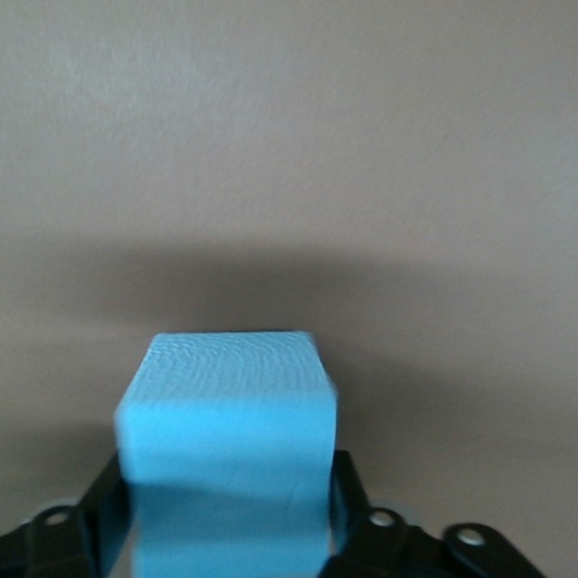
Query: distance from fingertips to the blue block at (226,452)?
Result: About 36mm
